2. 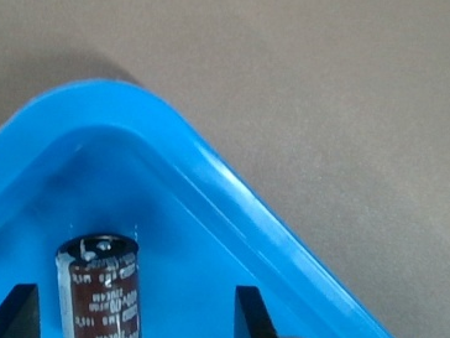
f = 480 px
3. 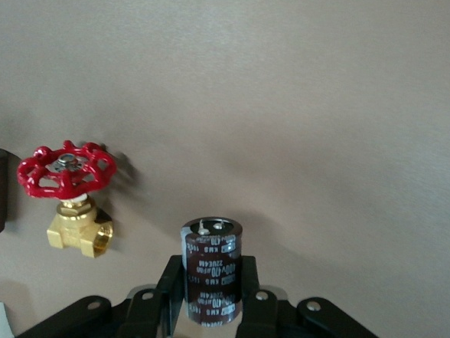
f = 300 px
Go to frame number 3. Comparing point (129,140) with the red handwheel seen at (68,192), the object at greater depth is point (129,140).
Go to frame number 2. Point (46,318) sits 7.5 in from the camera.
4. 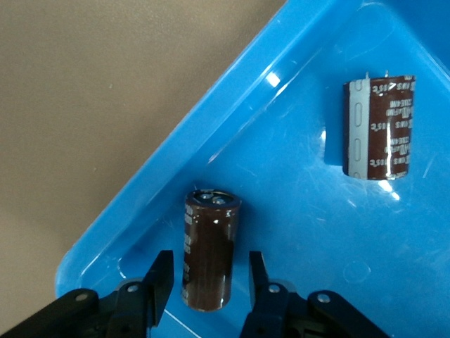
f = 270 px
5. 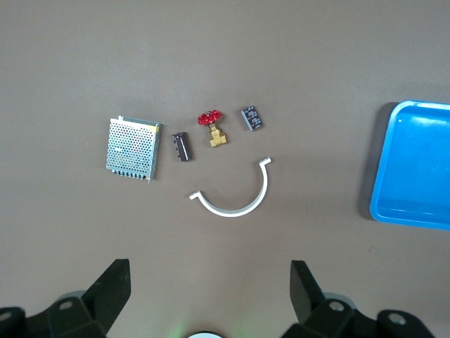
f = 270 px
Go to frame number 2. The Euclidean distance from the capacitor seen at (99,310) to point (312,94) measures 4.4 in.
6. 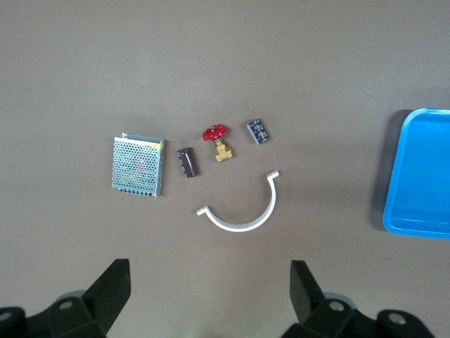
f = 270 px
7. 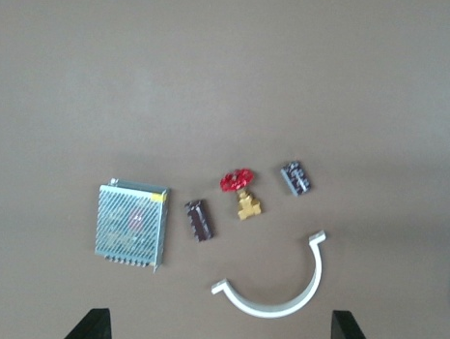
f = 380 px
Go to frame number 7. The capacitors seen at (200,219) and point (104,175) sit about 6.9 in from each other.
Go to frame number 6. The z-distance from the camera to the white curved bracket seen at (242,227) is 24.0 in.
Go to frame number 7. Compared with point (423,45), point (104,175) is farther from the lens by 3.3 in.
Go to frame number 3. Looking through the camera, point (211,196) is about 7.6 in away.
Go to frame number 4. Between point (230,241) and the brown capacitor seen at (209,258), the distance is 0.5 in.
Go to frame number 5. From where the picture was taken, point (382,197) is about 24.3 in away.
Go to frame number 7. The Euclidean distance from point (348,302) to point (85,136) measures 19.7 in.
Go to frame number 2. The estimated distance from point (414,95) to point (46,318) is 6.8 in.
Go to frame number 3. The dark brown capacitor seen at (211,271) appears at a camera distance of 5.5 in.
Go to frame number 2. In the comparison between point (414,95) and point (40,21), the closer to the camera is point (40,21).
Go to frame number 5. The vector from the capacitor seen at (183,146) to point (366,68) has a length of 16.6 in.
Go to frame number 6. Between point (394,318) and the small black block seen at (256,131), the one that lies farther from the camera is the small black block seen at (256,131).
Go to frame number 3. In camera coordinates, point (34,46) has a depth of 7.6 in.
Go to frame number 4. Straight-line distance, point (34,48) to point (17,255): 5.2 in.
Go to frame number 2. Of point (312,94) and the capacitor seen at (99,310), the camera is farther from point (312,94).
